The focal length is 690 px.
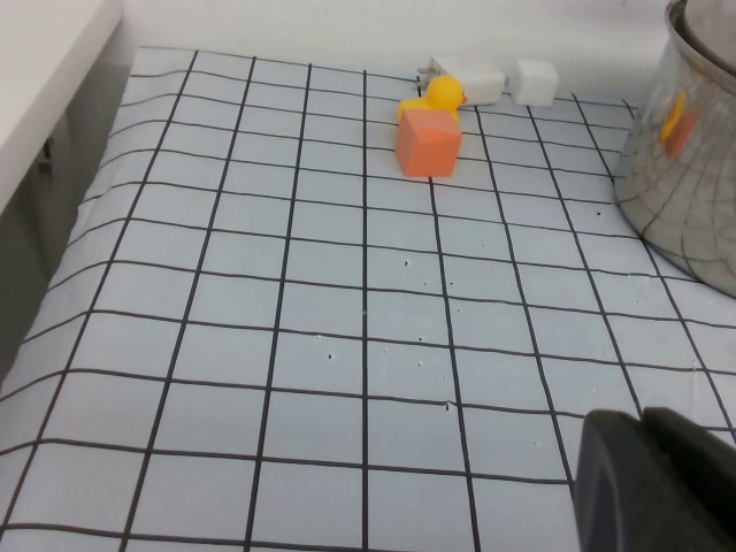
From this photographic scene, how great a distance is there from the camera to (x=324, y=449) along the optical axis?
1.063ft

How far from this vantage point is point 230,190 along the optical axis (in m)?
0.468

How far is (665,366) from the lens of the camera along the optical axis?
39.5 centimetres

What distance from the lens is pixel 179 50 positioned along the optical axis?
61.8 centimetres

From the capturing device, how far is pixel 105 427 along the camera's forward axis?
0.318 meters

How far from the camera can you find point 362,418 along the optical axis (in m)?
0.340

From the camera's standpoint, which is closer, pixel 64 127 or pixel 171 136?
pixel 171 136

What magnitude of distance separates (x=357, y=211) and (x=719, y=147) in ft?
0.733

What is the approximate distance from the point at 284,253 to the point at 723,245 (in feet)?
0.893

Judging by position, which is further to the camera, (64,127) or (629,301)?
(64,127)

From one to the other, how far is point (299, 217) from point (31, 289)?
23.9cm

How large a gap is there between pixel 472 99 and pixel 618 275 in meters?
0.224

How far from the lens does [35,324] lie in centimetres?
37.6

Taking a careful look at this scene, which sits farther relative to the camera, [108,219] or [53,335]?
[108,219]

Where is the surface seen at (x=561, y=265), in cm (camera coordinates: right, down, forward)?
(12.9, -1.3, 45.4)

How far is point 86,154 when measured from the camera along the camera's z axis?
0.648 meters

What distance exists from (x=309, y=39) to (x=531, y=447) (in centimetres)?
44.1

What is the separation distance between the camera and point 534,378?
0.375 metres

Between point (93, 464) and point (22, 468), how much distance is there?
29mm

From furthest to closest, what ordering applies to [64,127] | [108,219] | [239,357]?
[64,127] > [108,219] > [239,357]

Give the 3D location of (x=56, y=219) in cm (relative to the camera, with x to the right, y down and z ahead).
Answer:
(-25.5, -5.5, 58.1)

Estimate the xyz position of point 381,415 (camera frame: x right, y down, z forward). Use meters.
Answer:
(0.009, 0.065, 0.343)

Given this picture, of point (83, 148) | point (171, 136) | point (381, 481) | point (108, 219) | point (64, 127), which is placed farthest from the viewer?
point (83, 148)
